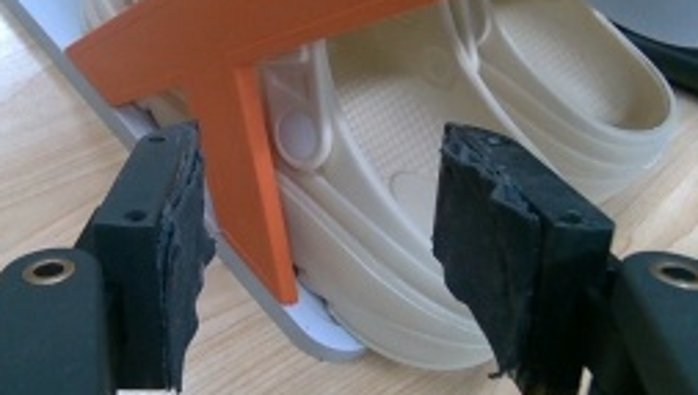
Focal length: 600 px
(1) What is the depth value of the point at x=691, y=42? In mm, please. Tell me briefly.
Solution: Depth: 107 millimeters.
(2) Can the camera see the cream clogs right now? Write 1 for yes and 0 for no.
Solution: 1
(3) Of the point at x=539, y=51 and the point at x=464, y=106, which one is farther from the camera? Tell me briefly.
Solution: Farther: the point at x=539, y=51
